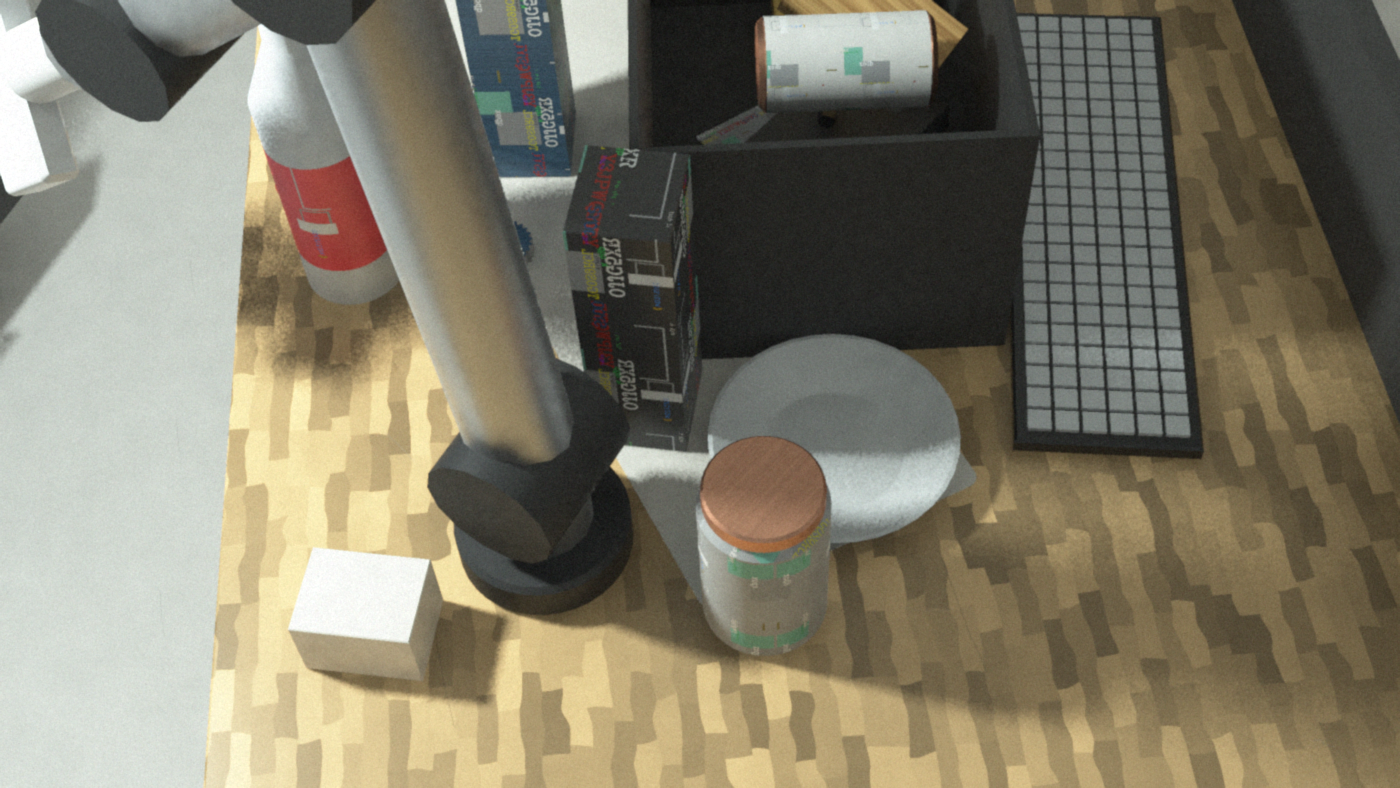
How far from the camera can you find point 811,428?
1.26 m

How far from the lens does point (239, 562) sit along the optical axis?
1217 mm

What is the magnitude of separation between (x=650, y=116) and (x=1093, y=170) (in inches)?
13.66

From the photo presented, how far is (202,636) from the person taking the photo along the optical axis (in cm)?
206.5

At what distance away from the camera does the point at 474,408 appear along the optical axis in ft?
3.41

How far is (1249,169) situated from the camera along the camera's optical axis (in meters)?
1.39

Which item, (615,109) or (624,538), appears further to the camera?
(615,109)

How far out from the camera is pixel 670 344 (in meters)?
1.15

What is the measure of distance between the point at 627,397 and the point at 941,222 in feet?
0.79

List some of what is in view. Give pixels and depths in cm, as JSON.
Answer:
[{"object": "jar", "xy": [764, 544], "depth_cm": 104.4}, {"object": "box", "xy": [367, 614], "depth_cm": 112.8}]

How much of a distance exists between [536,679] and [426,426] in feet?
0.73

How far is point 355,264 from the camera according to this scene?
4.296 ft

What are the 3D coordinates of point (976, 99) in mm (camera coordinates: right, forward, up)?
(209, 1339, 222)

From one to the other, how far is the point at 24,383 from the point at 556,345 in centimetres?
123.9

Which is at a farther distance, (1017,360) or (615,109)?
(615,109)

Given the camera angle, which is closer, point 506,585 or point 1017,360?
point 506,585

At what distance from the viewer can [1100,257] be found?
1.32 m

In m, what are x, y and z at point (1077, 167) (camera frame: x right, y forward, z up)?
(0.293, 1.376, 0.176)
